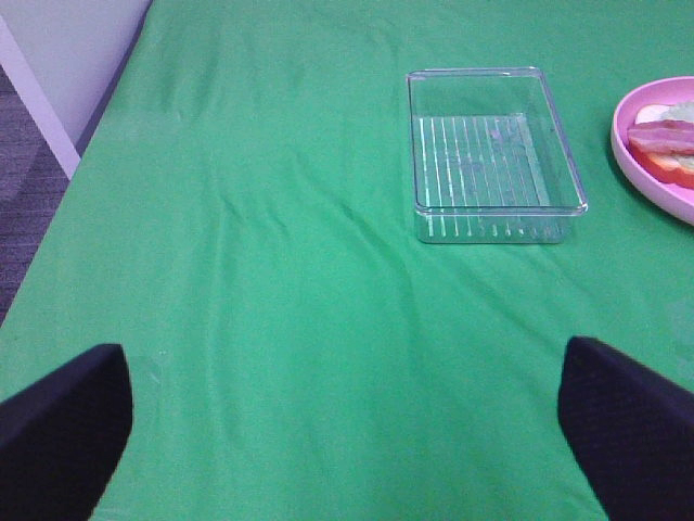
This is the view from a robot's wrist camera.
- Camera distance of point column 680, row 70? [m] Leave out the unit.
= 0.607
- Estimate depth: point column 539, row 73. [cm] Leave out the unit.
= 52.6
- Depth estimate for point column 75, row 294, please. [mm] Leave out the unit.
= 438
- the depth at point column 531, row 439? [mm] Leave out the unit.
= 353
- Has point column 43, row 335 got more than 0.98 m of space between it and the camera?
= Nope
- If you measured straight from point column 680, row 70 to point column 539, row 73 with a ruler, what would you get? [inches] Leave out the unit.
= 8.1
